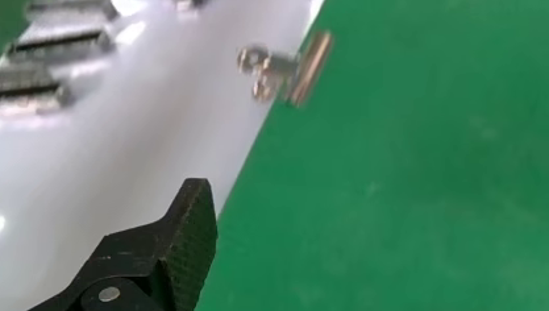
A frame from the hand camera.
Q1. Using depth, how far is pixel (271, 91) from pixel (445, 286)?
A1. 19.1cm

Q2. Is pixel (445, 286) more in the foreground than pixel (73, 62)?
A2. yes

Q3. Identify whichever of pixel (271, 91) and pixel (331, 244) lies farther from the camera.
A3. pixel (271, 91)

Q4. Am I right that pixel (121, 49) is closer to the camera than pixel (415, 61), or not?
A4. no

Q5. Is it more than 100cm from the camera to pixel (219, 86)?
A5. no

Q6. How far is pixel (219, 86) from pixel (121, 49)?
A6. 15.1cm

